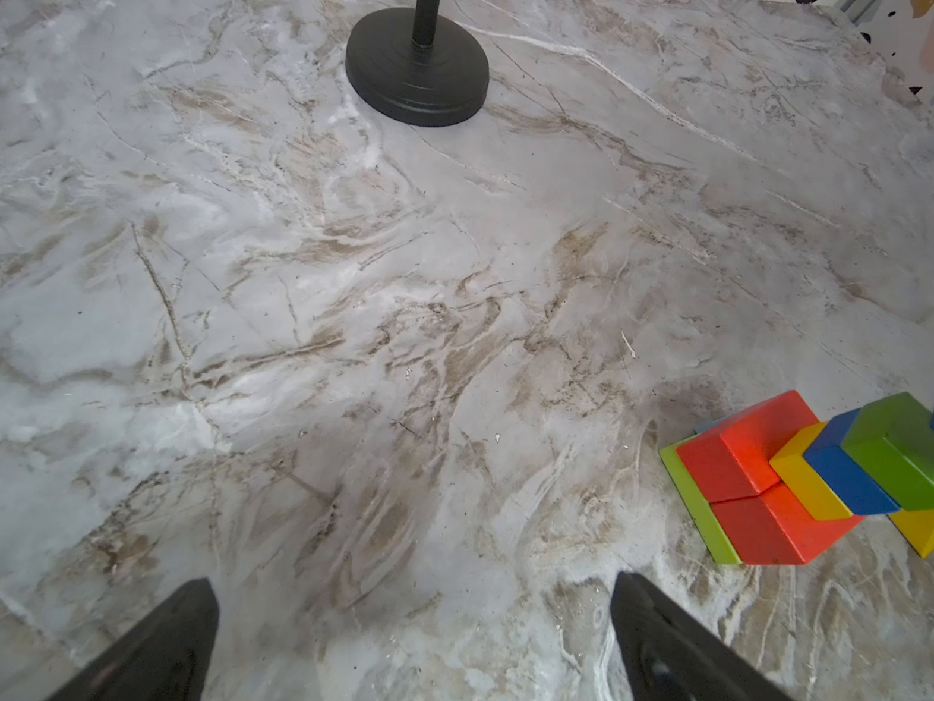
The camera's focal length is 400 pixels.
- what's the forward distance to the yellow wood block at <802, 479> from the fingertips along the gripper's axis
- About 77 mm.
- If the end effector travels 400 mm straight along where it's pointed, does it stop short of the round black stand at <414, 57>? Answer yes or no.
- No.
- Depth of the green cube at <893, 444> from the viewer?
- 146 mm, roughly.
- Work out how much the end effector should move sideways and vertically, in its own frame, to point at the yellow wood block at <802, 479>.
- It's 173 mm right and 30 mm down.
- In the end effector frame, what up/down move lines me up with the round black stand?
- I'd say 152 mm up.
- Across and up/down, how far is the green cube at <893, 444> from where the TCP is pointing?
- Approximately 175 mm right and 2 mm up.
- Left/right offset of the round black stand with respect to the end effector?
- Close to 2 mm right.
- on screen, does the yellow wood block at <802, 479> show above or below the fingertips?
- In the photo, the yellow wood block at <802, 479> is above the fingertips.
